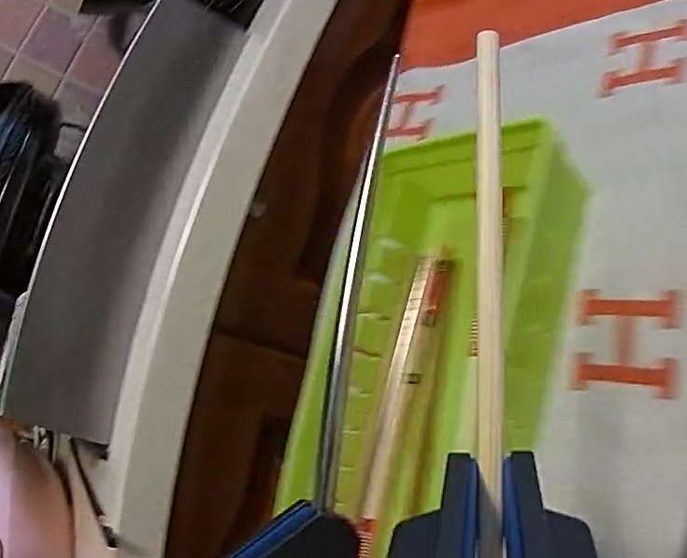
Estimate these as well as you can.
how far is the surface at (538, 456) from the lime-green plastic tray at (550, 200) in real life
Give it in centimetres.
It comes to 10.8cm.
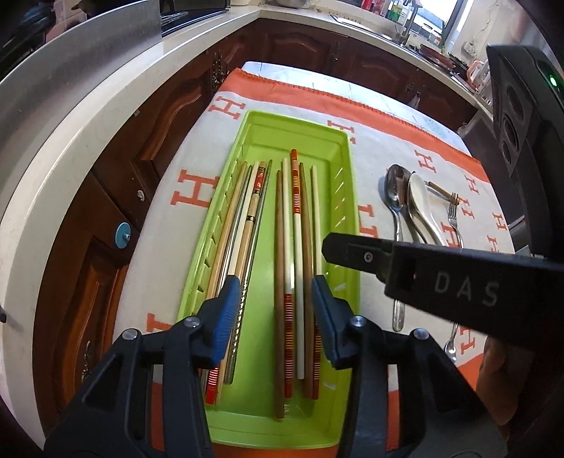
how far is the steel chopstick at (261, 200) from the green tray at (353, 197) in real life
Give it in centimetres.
It comes to 8.7cm.
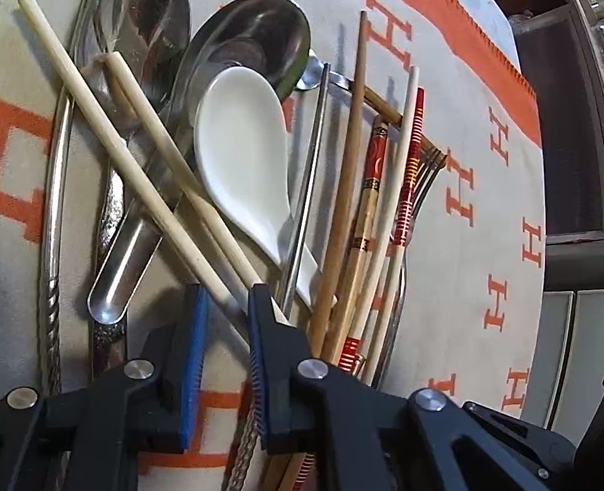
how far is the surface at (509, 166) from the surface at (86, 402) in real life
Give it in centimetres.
It comes to 37.8cm.
